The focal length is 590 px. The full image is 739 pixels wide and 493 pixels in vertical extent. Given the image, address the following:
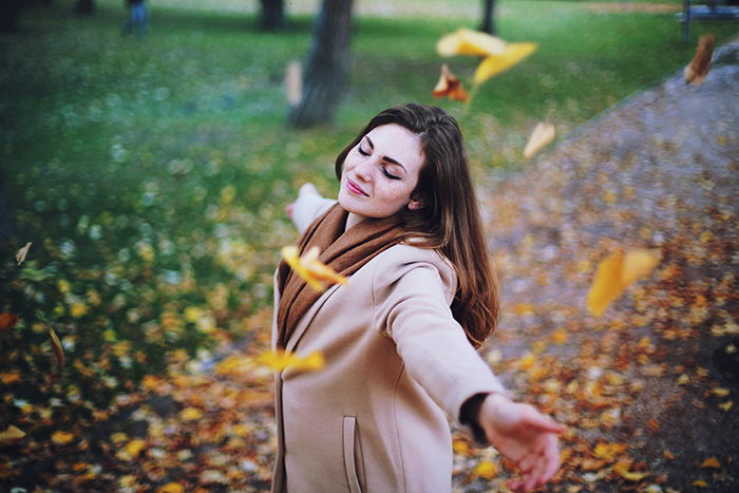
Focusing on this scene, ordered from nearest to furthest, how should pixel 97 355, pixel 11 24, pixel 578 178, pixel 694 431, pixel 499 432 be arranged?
pixel 499 432
pixel 694 431
pixel 97 355
pixel 578 178
pixel 11 24

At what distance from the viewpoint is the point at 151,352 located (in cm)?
482

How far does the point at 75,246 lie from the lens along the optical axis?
582 centimetres

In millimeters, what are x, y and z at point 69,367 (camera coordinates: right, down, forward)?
(-2248, 909, 4418)

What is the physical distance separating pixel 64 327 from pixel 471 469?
3353 mm

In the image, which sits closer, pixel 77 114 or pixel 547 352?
pixel 547 352

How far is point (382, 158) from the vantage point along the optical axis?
1890 mm

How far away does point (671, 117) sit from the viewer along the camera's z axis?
6.35 m

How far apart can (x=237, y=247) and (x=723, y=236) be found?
4.53 metres

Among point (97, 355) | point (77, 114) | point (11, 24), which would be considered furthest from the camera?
point (11, 24)

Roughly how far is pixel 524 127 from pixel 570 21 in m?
3.29

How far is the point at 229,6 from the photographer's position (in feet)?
66.8

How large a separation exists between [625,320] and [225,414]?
3.39 meters

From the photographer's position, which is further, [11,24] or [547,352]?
[11,24]

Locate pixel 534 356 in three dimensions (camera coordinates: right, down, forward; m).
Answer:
(1.39, 0.92, 4.95)

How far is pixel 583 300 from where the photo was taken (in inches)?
219

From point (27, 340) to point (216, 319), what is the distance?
4.88ft

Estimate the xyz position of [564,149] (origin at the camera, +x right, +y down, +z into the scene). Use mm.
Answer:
(2900, -1446, 8789)

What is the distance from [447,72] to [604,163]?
5.71 metres

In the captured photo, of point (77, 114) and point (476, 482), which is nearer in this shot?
point (476, 482)

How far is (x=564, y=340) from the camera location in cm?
508

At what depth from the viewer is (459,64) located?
14.4m

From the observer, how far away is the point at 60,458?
12.3 ft
